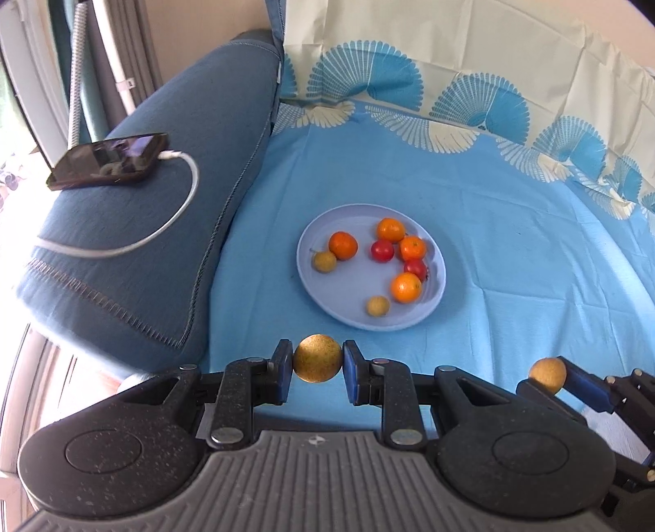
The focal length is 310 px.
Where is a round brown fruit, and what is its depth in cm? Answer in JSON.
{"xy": [318, 358], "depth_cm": 12.9}
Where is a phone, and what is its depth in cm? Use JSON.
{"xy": [109, 162], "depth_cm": 24.9}
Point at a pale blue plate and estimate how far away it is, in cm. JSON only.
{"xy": [311, 233], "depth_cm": 39.8}
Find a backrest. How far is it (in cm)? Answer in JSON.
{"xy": [450, 61], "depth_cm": 48.9}
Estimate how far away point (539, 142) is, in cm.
56.7
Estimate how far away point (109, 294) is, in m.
0.208
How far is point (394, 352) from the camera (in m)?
0.334
